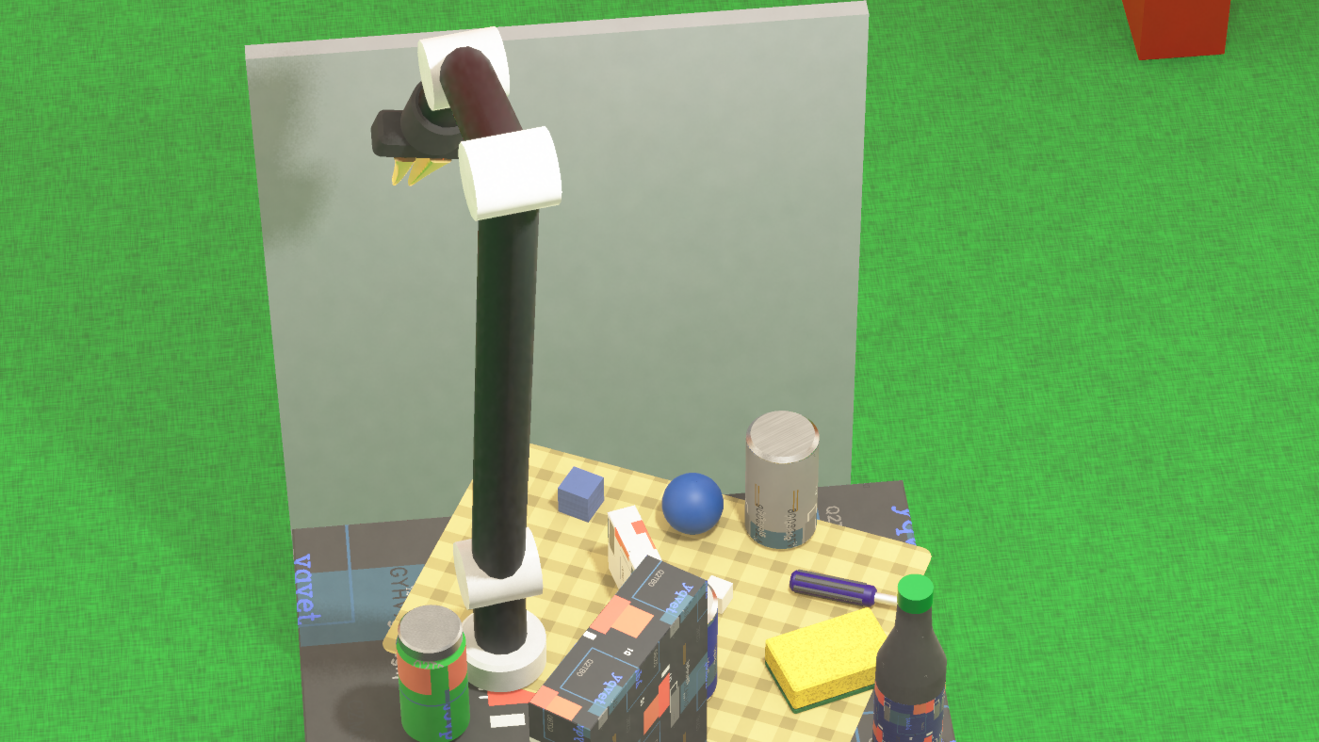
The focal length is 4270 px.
What distance is the screwdriver seen at 838,589 from the camera at? Give it in metres. 3.84 meters
does point 1274,409 sit further than 2 meters away from the lens yes
Is the separation between the block seen at 580,494 and the camera under 9.3 meters? yes
Which is further into the scene, the can seen at 781,479 or point 1069,544? point 1069,544
Estimate how far from the lens the ball seen at 692,503 is. Give it in metres. 3.87 meters
What's the z-distance of point 777,94 from the camera? Give it in metres. 4.08 meters
